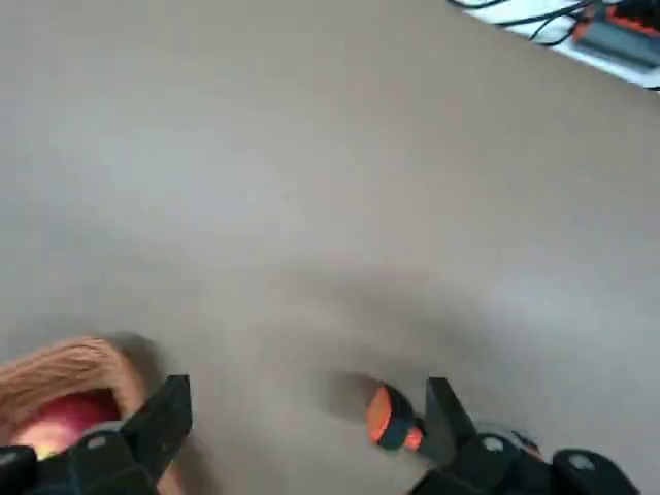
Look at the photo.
**Question:** Point (x=202, y=347) vs point (x=17, y=474): is the first one farther from the camera? Write 1 for yes and 0 for no.
**Answer:** 1

**Question:** Which one is more in the foreground, point (x=36, y=464) or point (x=469, y=113)?
**Answer:** Point (x=36, y=464)

**Question:** Find the distance between point (x=35, y=344) and the camera. I need it in centimeters.
**Answer:** 41.2 cm

**Question:** Say how far point (x=35, y=344) is from point (x=17, y=474). I need it in centimeters.
**Answer:** 40.5 cm

**Question:** Please report the distance between the lens and point (x=507, y=433). I need it in centimeters.
**Answer:** 43.3 cm

**Question:** Guess how far point (x=205, y=338) is from the lens. I need it in centimeters.
**Answer:** 42.1 cm

